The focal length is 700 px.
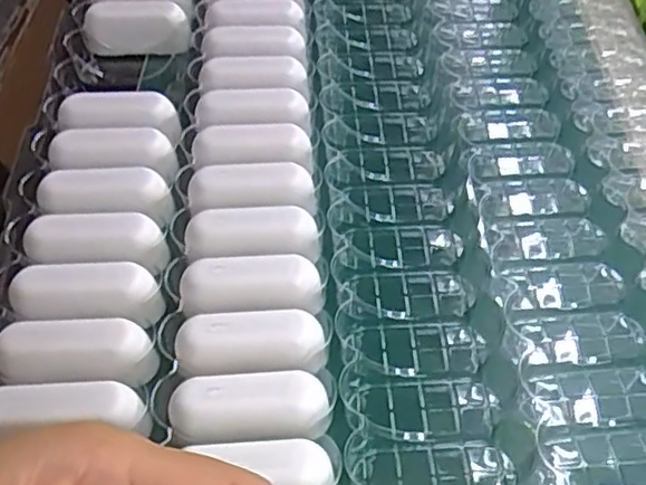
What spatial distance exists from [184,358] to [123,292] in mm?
45

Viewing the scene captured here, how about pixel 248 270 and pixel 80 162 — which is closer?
pixel 248 270

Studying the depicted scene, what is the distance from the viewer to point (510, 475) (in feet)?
0.908

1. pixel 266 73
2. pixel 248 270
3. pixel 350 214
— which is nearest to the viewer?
pixel 248 270

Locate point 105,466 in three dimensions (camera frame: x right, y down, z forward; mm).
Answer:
(-51, 53, 164)

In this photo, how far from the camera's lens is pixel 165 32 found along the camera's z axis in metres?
0.459

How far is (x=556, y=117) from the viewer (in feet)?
1.389

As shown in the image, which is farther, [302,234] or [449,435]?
[302,234]

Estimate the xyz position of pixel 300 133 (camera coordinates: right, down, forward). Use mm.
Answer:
(-11, -57, 380)

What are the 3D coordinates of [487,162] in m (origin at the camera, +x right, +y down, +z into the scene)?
(0.093, -0.044, 0.394)

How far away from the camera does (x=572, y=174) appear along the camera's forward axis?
39.1 cm

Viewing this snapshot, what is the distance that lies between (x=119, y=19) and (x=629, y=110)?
32.2cm

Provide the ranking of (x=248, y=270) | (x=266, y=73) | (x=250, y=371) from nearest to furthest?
(x=250, y=371)
(x=248, y=270)
(x=266, y=73)

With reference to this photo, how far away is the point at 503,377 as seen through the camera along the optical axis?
308 mm

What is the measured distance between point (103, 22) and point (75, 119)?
0.095m

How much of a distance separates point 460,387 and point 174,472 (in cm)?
17.0

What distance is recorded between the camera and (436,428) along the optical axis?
0.291m

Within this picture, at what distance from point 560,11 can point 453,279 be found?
25.0 cm

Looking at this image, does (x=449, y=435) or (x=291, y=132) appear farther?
(x=291, y=132)

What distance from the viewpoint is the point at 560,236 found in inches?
14.12

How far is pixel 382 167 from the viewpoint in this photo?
397 mm

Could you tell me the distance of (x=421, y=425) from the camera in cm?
28.9

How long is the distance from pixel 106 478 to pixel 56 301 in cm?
16.4
